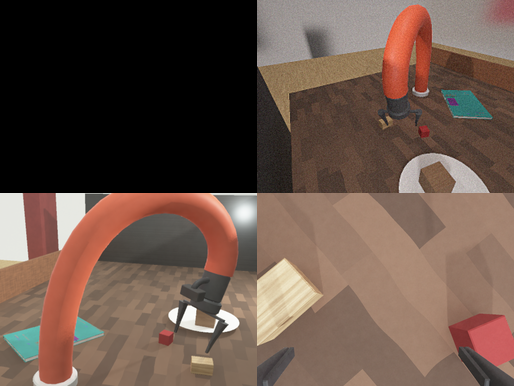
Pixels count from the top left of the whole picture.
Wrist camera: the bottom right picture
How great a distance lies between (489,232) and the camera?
0.595ft

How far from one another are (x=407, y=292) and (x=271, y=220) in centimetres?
12.0

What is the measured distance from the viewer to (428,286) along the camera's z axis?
6.65 inches

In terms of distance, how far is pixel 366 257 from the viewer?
0.163 meters

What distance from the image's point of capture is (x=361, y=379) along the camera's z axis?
155 millimetres

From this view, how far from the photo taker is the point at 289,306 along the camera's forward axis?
12.4 centimetres

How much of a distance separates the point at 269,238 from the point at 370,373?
0.129 m

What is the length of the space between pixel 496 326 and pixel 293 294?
137mm

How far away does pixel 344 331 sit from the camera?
15.5 centimetres

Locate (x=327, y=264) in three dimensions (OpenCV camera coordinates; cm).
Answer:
(-4.5, -2.0, 15.7)

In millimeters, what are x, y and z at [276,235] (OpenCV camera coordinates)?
(-84, -41, 153)

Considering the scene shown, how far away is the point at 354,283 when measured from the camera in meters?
0.159

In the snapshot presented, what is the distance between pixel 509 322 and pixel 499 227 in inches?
3.29

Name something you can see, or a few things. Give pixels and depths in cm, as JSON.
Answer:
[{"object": "block", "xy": [486, 337], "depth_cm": 14.1}]

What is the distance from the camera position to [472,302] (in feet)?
0.570
